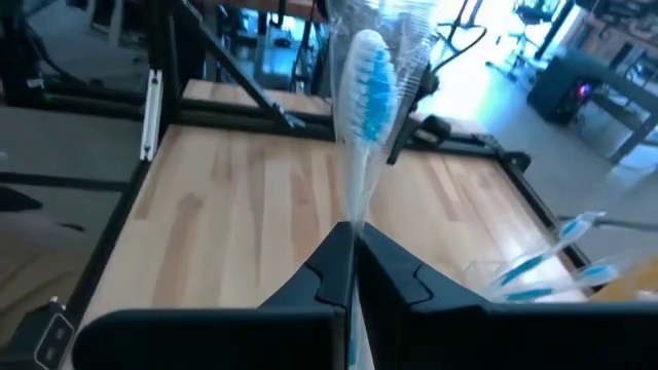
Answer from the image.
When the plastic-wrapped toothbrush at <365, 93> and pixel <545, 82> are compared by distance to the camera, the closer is the plastic-wrapped toothbrush at <365, 93>.
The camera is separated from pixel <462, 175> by 70.6 cm.
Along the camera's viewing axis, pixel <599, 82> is 288.4 cm out.
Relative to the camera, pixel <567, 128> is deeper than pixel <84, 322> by 267.6 cm.
